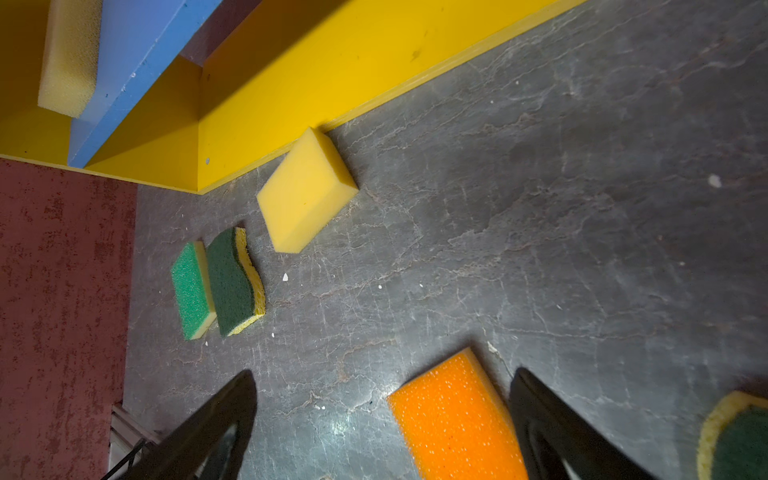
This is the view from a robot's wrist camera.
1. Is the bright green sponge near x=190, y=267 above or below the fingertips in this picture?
Above.
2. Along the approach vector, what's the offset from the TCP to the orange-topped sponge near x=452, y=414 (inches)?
1.7 in.
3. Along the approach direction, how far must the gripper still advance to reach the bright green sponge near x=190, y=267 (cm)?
26.1 cm.
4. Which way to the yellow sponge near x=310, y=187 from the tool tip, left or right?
Left.
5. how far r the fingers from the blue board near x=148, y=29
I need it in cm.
24.3 cm.
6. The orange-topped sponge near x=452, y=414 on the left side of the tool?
Nope.
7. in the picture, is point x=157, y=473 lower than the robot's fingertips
Yep.
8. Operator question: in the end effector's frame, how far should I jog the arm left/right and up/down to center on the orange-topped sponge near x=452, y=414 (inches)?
1.8 in right / 3.3 in down.
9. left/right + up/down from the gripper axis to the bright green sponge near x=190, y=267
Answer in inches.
10.7 in left / 4.8 in down.
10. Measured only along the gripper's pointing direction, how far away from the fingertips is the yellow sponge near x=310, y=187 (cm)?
17.5 cm.
